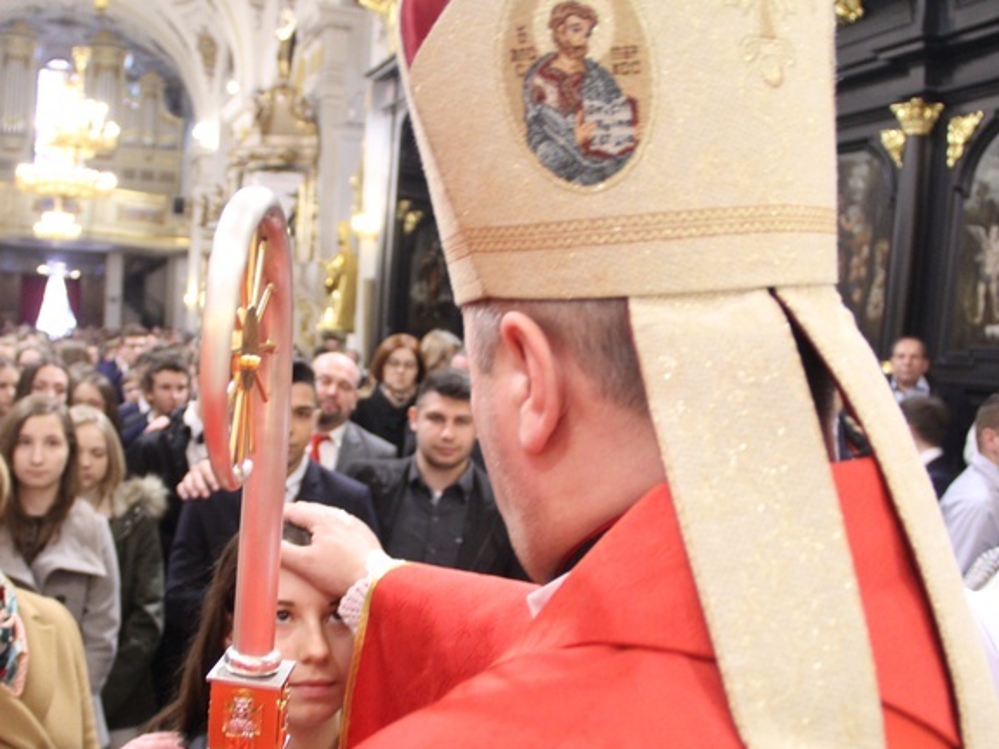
Prompt: What's the camera's distance to pixel [515, 371], in m?
Response: 1.41

Prompt: Is the crosier crook located at [264, 479] nearer the camera than the beige coat located at [44, 725], or is it the reverse?
Response: crosier crook

Prompt: Need the closer of the red chasuble located at [604, 716] and the man in dark suit located at [224, 524] to the camera.
Response: red chasuble

Prompt: distance from camera to pixel [444, 73], in m?
Response: 1.42

Prompt: So how far away from us is pixel [380, 592] in this picture, in m?
Response: 1.78

